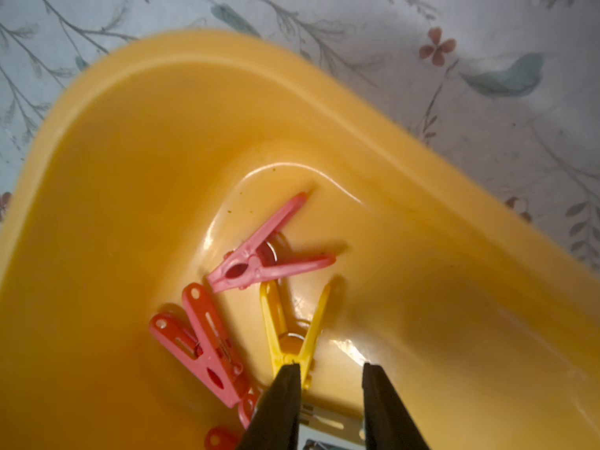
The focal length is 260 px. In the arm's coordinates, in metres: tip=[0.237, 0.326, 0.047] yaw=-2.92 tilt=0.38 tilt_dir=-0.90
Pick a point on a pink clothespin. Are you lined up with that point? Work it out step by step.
Pink clothespin: pixel (264, 264)
Spot straight below the gripper: (342, 341)
Error right in the image ≈ -0.031 m
Error up in the image ≈ 0.035 m
Image right, in the arm's axes = (cos(yaw), sin(yaw)) = (cos(-2.92), sin(-2.92)) = (-0.976, -0.220)
Image up, in the arm's axes = (-sin(yaw), cos(yaw)) = (0.220, -0.976)
Move = error right × image right + error up × image up = -0.031 × (-0.976, -0.220) + 0.035 × (0.220, -0.976) = (0.038, -0.027) m
Target = tip + move = (0.237, 0.326) + (0.038, -0.027) = (0.275, 0.299) m
Length of the move = √(0.038² + (-0.027)²) = 0.047 m
Lined up (within 0.02 m)? 0.047 ≥ 0.02, so no
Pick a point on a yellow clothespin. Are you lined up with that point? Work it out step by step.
Yellow clothespin: pixel (312, 337)
Spot straight below the gripper: (342, 341)
Error right in the image ≈ -0.011 m
Error up in the image ≈ 0.006 m
Image right, in the arm's axes = (cos(yaw), sin(yaw)) = (cos(-2.92), sin(-2.92)) = (-0.976, -0.220)
Image up, in the arm's axes = (-sin(yaw), cos(yaw)) = (0.220, -0.976)
Move = error right × image right + error up × image up = -0.011 × (-0.976, -0.220) + 0.006 × (0.220, -0.976) = (0.012, -0.003) m
Target = tip + move = (0.237, 0.326) + (0.012, -0.003) = (0.249, 0.323) m
Length of the move = √(0.012² + (-0.003)²) = 0.012 m
Lined up (within 0.02 m)? 0.012 < 0.02, so yes
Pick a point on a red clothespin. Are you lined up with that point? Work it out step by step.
Red clothespin: pixel (201, 347)
Spot straight below the gripper: (342, 341)
Error right in the image ≈ -0.063 m
Error up in the image ≈ -0.003 m
Image right, in the arm's axes = (cos(yaw), sin(yaw)) = (cos(-2.92), sin(-2.92)) = (-0.976, -0.220)
Image up, in the arm's axes = (-sin(yaw), cos(yaw)) = (0.220, -0.976)
Move = error right × image right + error up × image up = -0.063 × (-0.976, -0.220) + (-0.003) × (0.220, -0.976) = (0.061, 0.017) m
Target = tip + move = (0.237, 0.326) + (0.061, 0.017) = (0.298, 0.343) m
Length of the move = √(0.061² + 0.017²) = 0.063 m
Lined up (within 0.02 m)? 0.063 ≥ 0.02, so no
